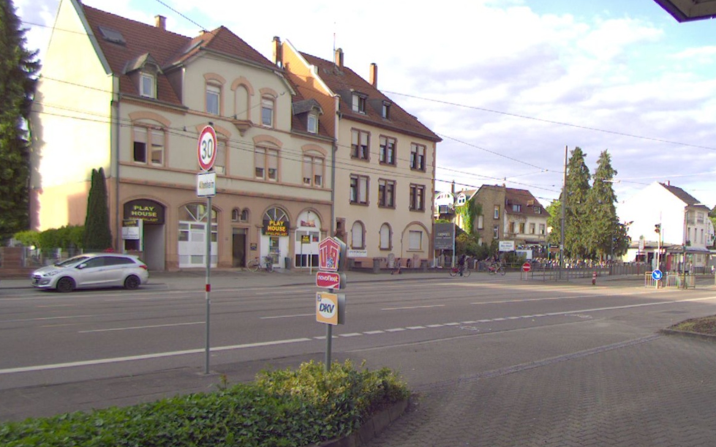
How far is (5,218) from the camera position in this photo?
1637 inches

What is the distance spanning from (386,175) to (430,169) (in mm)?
5874

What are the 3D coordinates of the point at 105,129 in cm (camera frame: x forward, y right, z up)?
(3410, -1338, 472)

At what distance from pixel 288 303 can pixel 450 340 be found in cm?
761

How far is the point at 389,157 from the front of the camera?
165 ft

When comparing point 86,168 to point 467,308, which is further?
point 86,168

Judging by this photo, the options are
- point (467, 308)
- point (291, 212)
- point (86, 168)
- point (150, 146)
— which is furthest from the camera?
point (291, 212)

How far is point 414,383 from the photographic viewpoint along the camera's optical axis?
307 inches

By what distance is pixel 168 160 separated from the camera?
36441 mm

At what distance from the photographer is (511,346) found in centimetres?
1127

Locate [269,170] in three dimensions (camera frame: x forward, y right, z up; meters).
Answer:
(44.21, -6.19, 3.58)

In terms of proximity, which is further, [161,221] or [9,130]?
[9,130]

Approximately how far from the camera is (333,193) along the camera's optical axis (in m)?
45.6

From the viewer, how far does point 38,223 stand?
1625 inches

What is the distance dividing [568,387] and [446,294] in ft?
50.3

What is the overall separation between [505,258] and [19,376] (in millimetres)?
55422

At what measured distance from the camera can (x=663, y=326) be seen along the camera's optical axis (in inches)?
527

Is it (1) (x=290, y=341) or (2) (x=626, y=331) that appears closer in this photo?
(1) (x=290, y=341)

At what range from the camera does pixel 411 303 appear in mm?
19240

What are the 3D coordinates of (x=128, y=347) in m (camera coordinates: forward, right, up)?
(10.73, -3.97, -2.09)

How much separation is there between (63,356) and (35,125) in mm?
36478

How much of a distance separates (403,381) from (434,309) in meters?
9.95

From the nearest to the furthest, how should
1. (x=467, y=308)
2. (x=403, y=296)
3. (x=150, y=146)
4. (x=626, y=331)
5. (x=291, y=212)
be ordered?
(x=626, y=331) → (x=467, y=308) → (x=403, y=296) → (x=150, y=146) → (x=291, y=212)
